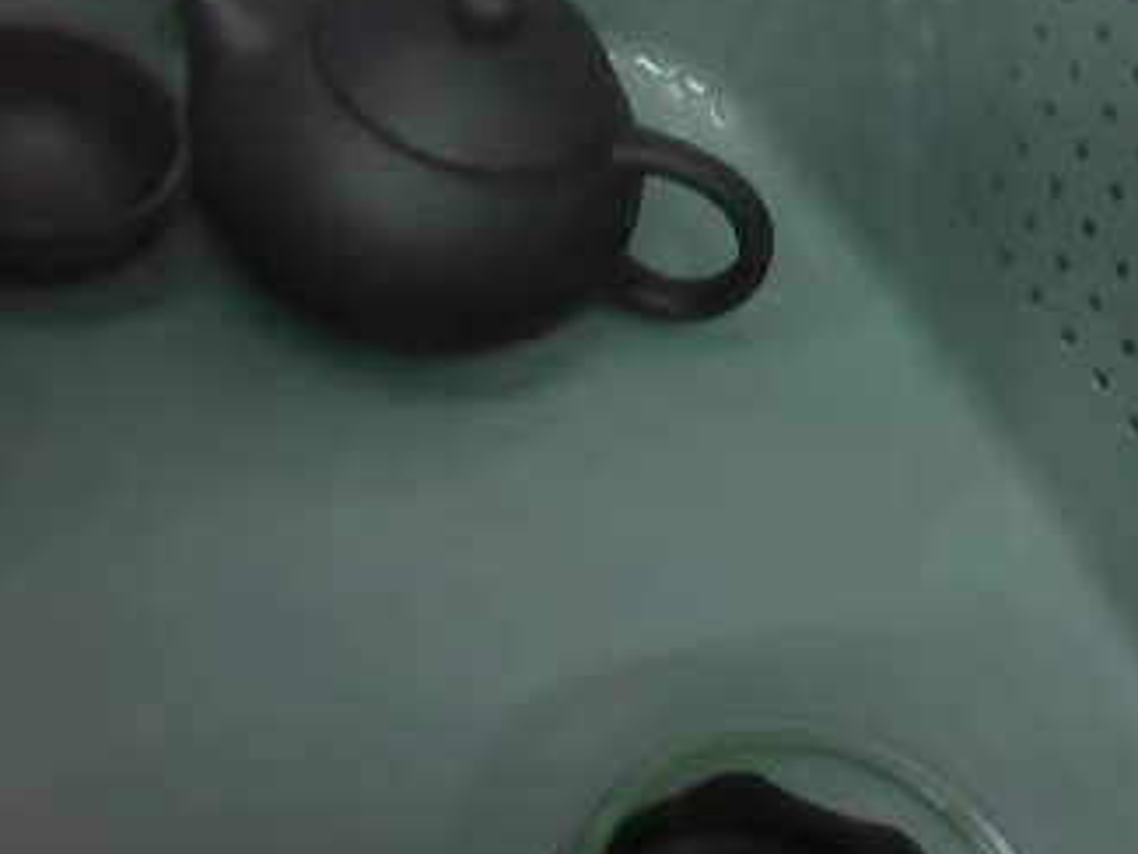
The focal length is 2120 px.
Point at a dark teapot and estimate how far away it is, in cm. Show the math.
Location: (425, 162)
Opposite edges: (195, 143), (702, 150)
Span in pixels = √((702 − 195)² + (150 − 143)²) = 507 px
True span ≈ 9.3 cm
Distance from the camera = focal length × true span ÷ span in pixels = 2120 × 9.3 ÷ 507 = 38.9 cm
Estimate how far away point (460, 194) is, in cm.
37.1
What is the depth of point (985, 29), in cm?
41.3
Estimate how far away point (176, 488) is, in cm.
37.3
